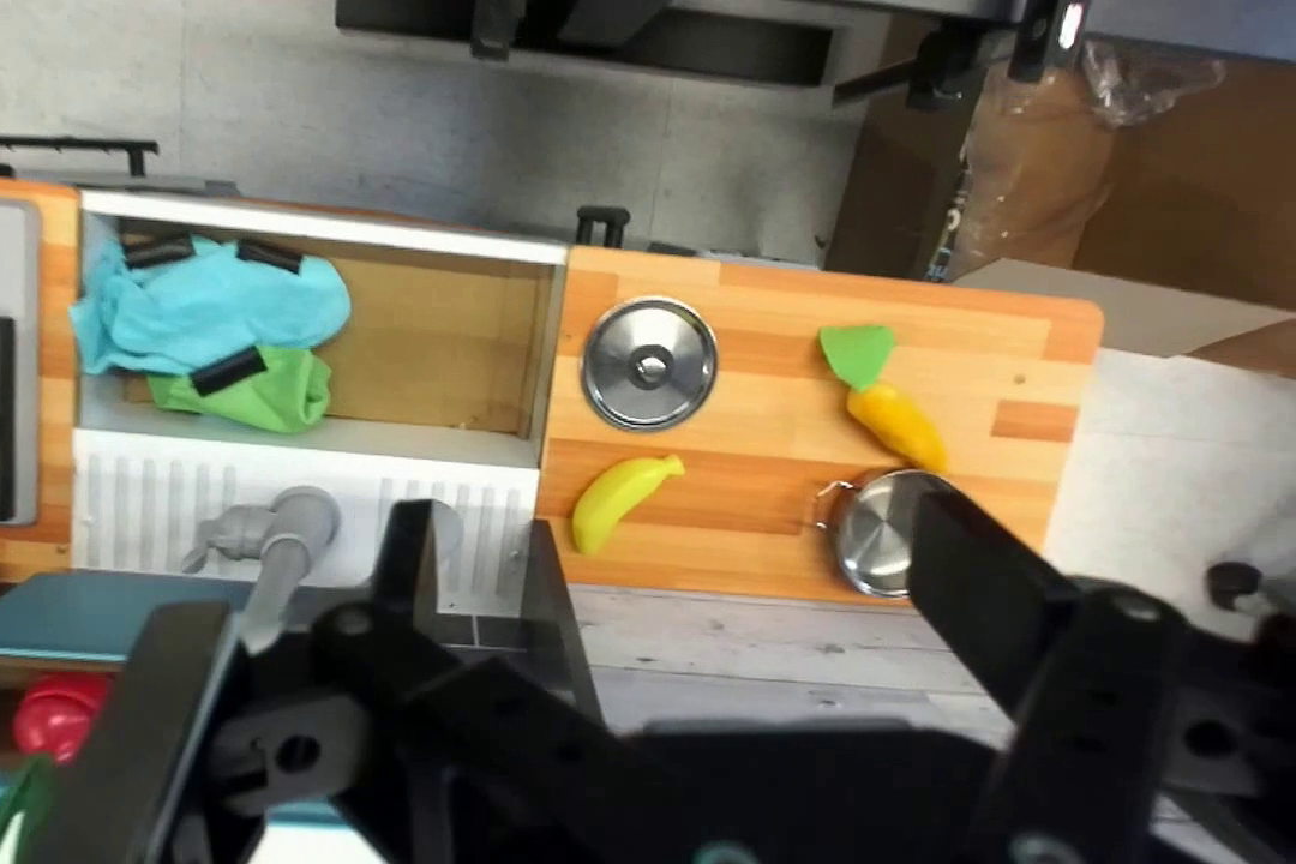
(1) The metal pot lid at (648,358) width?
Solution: Looks like 96mm.
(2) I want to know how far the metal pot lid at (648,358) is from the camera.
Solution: 620mm, roughly.
